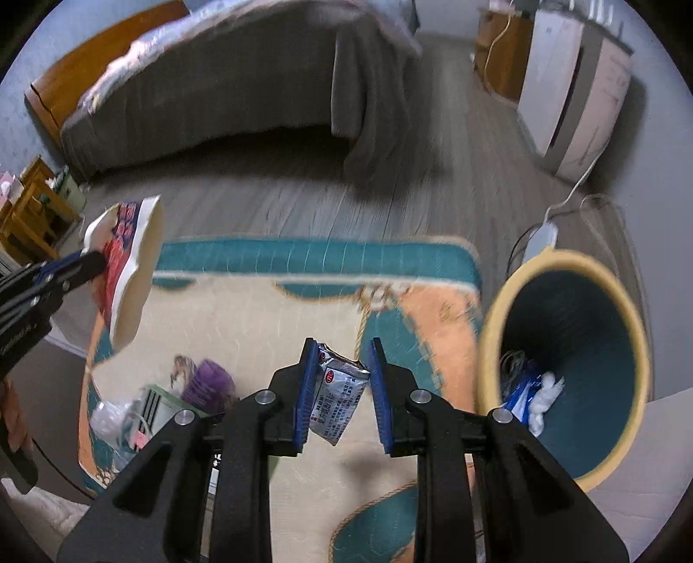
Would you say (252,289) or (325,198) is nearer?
(252,289)

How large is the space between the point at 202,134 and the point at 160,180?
1.067ft

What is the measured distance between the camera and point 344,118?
50.5 centimetres

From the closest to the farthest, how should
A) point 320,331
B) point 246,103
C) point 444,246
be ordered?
point 320,331 → point 444,246 → point 246,103

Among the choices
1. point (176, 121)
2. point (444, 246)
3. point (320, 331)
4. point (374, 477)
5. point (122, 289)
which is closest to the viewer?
point (122, 289)

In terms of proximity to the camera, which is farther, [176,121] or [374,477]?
[176,121]

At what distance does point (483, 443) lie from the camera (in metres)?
0.06

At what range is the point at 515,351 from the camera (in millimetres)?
367

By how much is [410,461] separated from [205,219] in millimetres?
747

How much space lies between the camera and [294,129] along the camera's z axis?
2.755ft

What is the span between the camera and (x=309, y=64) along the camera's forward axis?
43.6 centimetres

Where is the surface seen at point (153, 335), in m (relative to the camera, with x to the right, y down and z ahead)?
(-0.240, 0.066, 0.272)

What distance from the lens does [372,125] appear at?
54.1 centimetres

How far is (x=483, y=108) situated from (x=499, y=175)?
0.52 m

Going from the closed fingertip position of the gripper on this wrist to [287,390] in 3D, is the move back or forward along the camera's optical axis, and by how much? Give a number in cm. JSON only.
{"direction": "back", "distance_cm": 4.5}

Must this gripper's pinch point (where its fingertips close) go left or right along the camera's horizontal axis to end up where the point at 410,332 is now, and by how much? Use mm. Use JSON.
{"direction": "right", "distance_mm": 60}

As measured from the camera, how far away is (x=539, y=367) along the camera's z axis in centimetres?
34.7

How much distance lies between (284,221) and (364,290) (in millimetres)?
440

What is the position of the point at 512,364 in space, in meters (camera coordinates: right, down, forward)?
(0.280, 0.133, 0.361)

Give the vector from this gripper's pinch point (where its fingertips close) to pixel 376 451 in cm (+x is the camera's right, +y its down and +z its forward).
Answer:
(2.7, 10.4, 6.2)

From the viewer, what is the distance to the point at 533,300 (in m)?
0.28

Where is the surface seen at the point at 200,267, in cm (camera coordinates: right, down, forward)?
(-17.7, -1.9, 29.6)

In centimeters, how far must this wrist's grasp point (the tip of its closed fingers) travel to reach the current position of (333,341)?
11.6

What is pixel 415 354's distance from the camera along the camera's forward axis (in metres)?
0.23

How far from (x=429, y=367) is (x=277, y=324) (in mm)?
151

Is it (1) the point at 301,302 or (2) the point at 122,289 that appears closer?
(2) the point at 122,289

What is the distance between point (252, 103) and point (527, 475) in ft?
2.60
